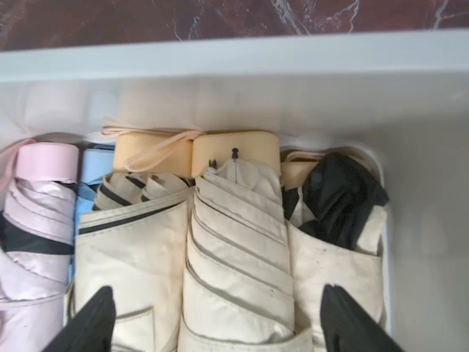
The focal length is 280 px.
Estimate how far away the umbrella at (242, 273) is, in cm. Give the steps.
True size ≈ 5.5 cm
Endpoints: (184, 269), (291, 278)
Apparent size = √((291 − 184)² + (278 − 269)²) = 107 px
Depth = focal length × true size ÷ apparent size = 280 × 5.5 ÷ 107 = 14.4 cm
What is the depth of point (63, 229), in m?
0.185
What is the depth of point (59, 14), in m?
0.294
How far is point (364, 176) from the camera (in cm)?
16.2
